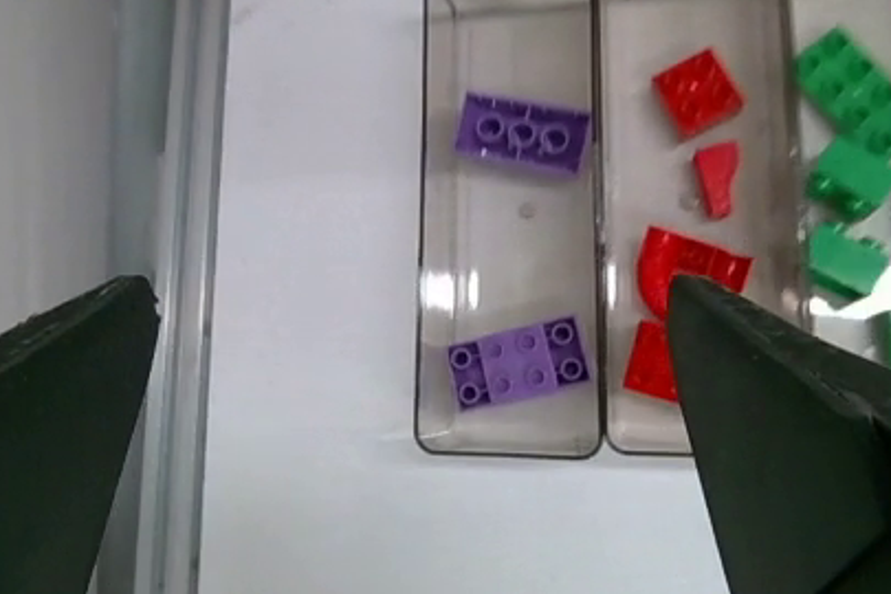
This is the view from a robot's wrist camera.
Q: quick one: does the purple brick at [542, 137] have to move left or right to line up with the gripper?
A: left
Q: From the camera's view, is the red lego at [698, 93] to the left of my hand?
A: no
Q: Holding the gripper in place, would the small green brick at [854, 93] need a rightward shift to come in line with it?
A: no
